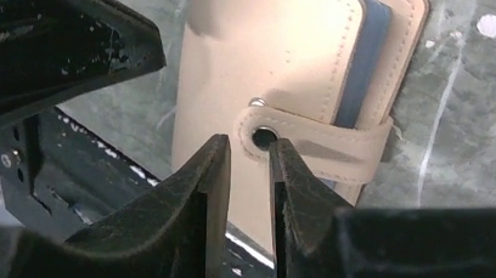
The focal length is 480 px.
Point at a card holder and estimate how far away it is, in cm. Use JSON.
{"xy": [279, 13], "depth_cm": 14.6}
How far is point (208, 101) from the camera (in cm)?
17.9
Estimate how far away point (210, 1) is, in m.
0.163
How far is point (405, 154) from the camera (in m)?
0.163
